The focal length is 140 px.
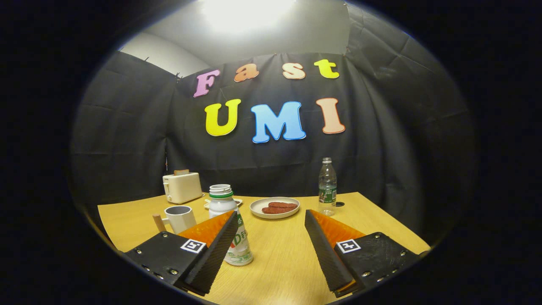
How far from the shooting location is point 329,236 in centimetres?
8.5

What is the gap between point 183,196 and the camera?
562 mm

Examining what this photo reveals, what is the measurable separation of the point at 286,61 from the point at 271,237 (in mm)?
1217

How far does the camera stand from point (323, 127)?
78.0 cm

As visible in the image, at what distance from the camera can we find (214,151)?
869 millimetres

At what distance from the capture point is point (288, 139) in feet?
2.64

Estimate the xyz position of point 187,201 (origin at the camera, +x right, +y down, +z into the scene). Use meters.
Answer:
(-0.455, 0.266, 0.606)

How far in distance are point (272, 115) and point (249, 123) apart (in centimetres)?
15.6

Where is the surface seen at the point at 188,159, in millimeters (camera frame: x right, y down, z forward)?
(-623, 10, 890)

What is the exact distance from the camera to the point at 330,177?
40.3cm

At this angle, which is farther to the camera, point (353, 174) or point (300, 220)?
point (353, 174)

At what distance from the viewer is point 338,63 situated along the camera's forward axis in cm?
75.7

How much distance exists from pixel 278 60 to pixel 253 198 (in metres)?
1.13

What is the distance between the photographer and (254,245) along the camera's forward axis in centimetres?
25.5

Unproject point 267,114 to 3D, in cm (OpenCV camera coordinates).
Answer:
(-3.4, -31.0, 82.7)

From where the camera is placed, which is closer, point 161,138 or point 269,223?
point 269,223

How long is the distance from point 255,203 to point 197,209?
264 millimetres

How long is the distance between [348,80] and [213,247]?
1145 mm

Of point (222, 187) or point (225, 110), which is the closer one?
point (222, 187)

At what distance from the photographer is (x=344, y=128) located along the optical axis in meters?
0.76

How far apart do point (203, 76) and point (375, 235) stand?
1.45m

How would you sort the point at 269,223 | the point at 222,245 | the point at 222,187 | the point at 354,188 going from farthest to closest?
the point at 354,188 > the point at 269,223 > the point at 222,187 > the point at 222,245

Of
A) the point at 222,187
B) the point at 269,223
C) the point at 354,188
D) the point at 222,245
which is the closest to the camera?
the point at 222,245
